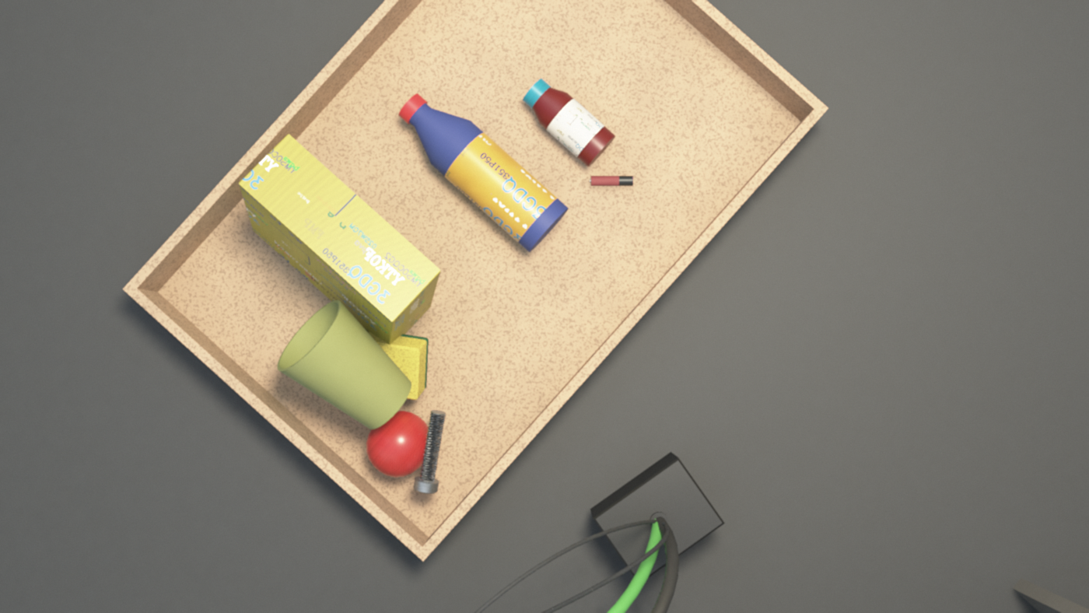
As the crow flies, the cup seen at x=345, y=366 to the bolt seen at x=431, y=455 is 14 centimetres.
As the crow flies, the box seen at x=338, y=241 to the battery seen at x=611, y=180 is 32 centimetres.
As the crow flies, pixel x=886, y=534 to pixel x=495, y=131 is 58 centimetres.
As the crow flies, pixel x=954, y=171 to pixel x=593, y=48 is 40 centimetres.
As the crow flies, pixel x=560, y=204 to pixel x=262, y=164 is 30 centimetres.
